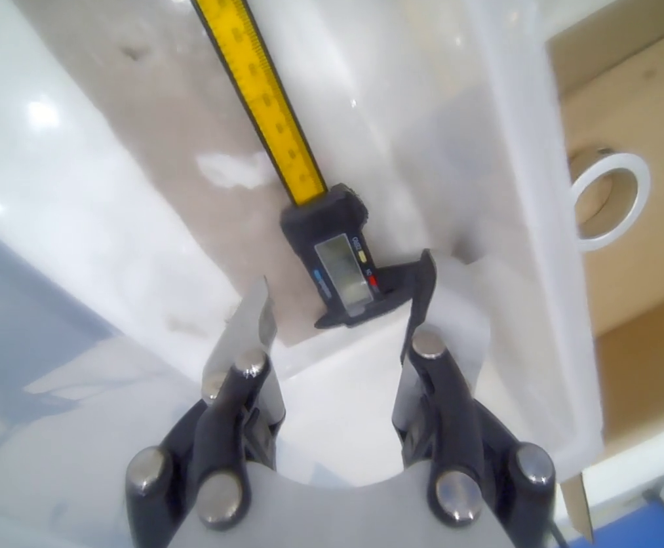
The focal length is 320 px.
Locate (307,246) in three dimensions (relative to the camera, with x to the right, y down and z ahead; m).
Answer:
(-0.011, -0.011, 0.137)

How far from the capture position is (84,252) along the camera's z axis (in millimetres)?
147

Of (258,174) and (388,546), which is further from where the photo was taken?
(258,174)

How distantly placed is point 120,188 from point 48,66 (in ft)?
0.15

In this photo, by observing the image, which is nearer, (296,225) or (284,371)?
(296,225)

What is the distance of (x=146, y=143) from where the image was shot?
4.91 inches

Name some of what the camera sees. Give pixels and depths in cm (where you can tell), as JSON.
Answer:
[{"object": "digital caliper", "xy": [336, 265], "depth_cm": 14.2}, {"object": "white ring", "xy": [611, 202]}]

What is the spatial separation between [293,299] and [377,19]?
0.414 ft

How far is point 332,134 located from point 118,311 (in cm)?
14.0

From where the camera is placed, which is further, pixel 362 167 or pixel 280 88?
pixel 362 167

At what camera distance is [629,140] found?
140 millimetres

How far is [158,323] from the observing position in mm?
173

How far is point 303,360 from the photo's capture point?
0.20m

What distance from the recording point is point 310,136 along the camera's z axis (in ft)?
0.42

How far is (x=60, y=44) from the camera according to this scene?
10.5 centimetres

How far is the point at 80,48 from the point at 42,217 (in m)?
0.07

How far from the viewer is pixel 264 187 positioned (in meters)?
0.14

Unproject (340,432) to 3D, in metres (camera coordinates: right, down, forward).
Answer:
(0.006, 0.128, 0.249)
